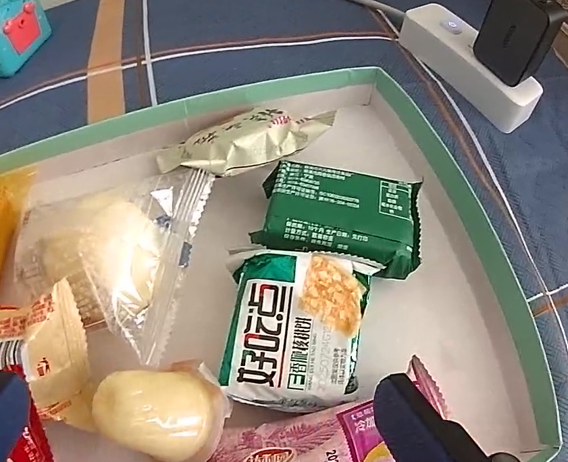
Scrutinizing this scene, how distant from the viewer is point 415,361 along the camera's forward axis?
0.159 metres

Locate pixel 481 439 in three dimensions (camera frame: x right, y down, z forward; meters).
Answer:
(0.100, 0.095, 0.166)

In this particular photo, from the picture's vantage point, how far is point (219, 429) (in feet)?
0.457

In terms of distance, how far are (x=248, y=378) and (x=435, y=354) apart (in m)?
0.094

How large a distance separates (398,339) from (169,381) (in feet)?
0.354

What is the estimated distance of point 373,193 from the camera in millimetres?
194

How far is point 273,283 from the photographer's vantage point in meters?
0.166

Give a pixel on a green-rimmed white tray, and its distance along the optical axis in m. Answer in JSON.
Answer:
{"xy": [461, 196], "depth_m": 0.205}

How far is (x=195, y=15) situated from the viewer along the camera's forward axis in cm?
31.1

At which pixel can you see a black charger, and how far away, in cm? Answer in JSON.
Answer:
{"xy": [517, 33], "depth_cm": 21.6}

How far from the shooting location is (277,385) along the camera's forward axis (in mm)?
150

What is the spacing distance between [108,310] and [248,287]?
5.7 cm

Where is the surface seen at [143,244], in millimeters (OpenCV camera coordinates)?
(-56, 5, 160)

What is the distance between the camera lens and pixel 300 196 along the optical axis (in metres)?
0.190

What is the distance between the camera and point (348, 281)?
6.87 inches

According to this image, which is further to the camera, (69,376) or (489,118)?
(489,118)

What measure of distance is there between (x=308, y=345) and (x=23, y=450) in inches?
4.42

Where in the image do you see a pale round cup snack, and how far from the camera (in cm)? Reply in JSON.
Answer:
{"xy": [157, 409], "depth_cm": 13.0}

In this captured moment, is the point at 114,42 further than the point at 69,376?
Yes

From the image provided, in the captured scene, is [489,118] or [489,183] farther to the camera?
[489,118]
